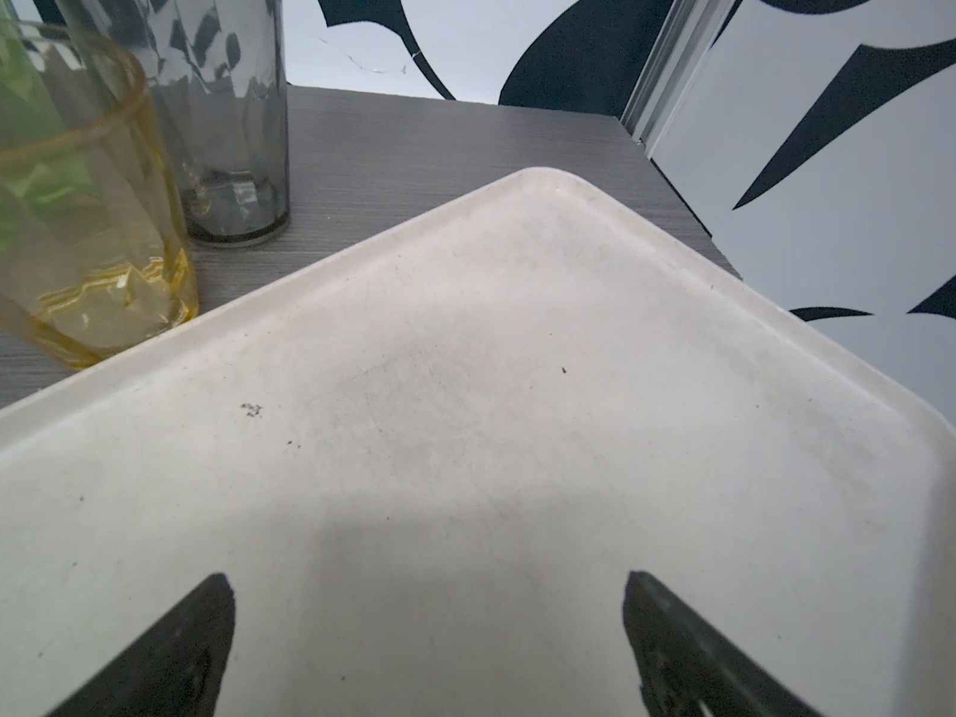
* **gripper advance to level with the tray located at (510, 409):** 9.1 centimetres
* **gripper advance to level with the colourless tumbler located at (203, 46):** 12.0 centimetres
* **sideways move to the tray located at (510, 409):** Right by 3.0 centimetres
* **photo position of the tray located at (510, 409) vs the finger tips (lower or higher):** Higher
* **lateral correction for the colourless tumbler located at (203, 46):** Left
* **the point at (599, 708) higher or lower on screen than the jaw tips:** Lower
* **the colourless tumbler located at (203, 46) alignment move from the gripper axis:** Left by 9.1 centimetres, up by 11.9 centimetres
